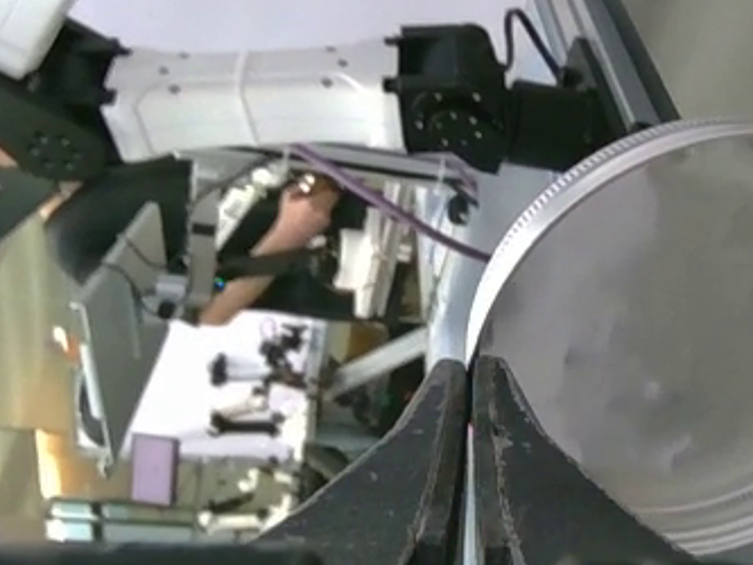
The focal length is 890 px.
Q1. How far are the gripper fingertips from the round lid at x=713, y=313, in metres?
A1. 0.047 m

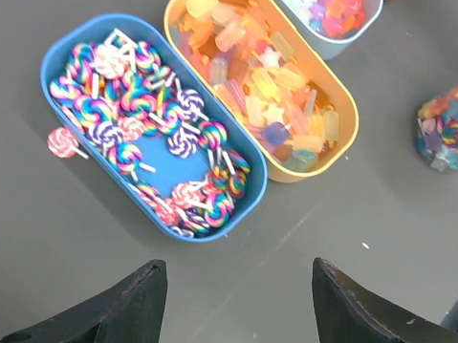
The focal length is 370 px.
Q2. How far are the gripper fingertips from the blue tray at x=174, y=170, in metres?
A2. 0.193 m

